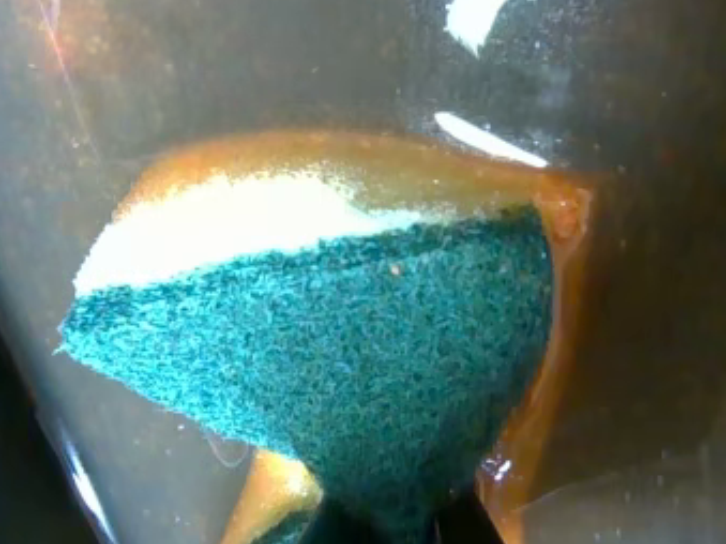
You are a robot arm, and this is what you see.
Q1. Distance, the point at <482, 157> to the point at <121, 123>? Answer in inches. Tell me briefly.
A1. Around 2.0 inches.

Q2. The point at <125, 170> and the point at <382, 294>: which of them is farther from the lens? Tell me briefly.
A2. The point at <125, 170>.

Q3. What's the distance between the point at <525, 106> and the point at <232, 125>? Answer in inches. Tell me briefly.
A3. Around 1.5 inches.

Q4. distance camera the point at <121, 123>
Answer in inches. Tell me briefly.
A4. 3.8 inches.

